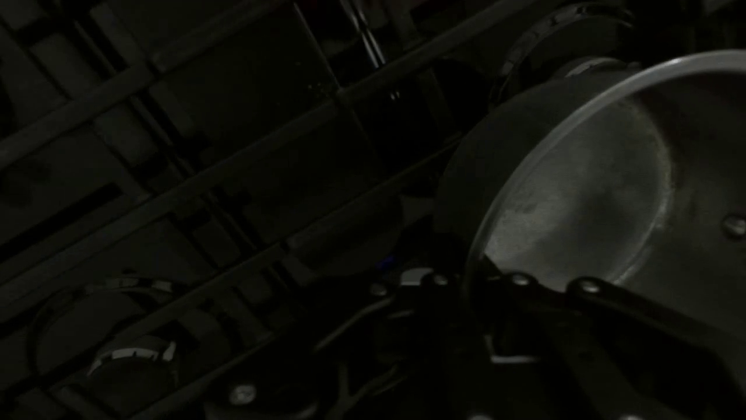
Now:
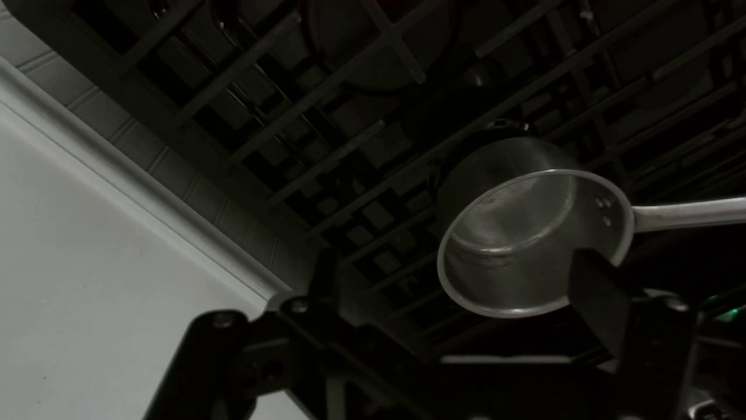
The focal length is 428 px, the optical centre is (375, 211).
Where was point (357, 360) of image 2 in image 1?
on the gripper
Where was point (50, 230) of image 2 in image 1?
out of view
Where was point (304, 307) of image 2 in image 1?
on the gripper
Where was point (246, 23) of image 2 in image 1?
out of view
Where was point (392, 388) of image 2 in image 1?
on the gripper
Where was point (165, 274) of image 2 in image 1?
out of view
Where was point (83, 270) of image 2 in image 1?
out of view
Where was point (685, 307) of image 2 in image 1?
on the gripper
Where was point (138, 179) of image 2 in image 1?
out of view
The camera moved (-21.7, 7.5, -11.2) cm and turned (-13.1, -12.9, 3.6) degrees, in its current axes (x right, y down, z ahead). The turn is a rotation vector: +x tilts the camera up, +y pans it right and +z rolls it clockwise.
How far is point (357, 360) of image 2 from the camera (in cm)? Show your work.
In image 1: it moves with the camera, so can't triangulate
Depth by eye: about 8.6 cm
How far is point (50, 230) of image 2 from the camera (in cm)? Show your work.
In image 1: out of view, so can't triangulate
Depth by eye: about 37.1 cm
